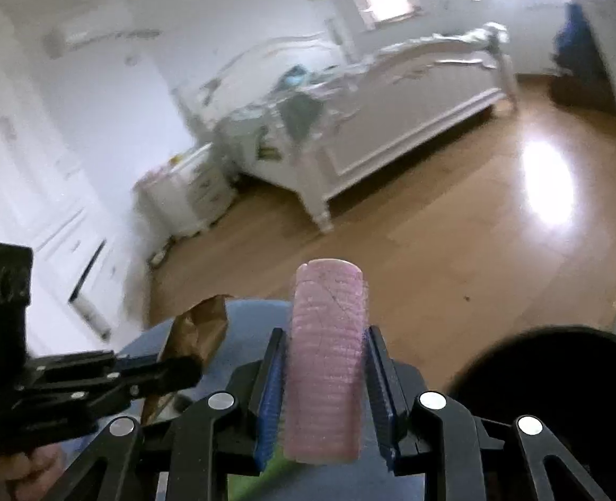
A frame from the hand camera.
**Question:** Give me the range from the camera to the pink ribbed hair roller seen at 327,375. Round it.
**Answer:** 11cm.

**Question:** Tell me the distance from the viewpoint to the bin seen at 573,375. Round it.
**Answer:** 29cm.

**Question:** Between the wrapper seen at 202,325 and the bin seen at 573,375, what's the distance? Round it.
**Answer:** 42cm.

**Question:** How far from the camera would you say the wrapper seen at 202,325 is? Round it.
**Answer:** 22cm.

